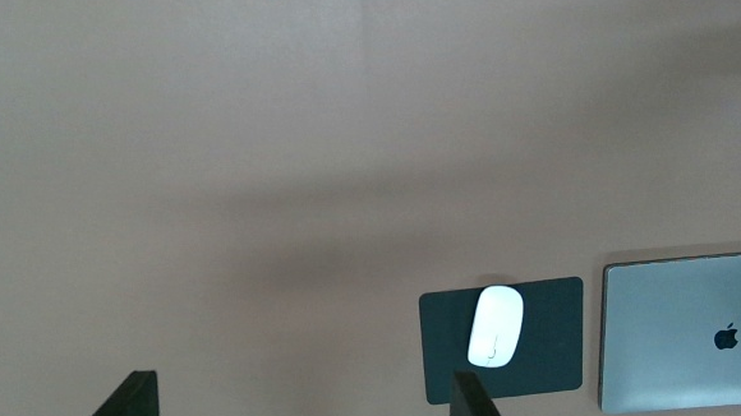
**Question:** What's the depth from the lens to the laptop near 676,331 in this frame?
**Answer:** 63.1 cm

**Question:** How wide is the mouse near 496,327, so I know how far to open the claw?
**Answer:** 6.0 cm

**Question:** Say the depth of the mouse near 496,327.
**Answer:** 61.6 cm

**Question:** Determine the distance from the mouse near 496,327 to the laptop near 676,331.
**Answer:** 23.9 cm

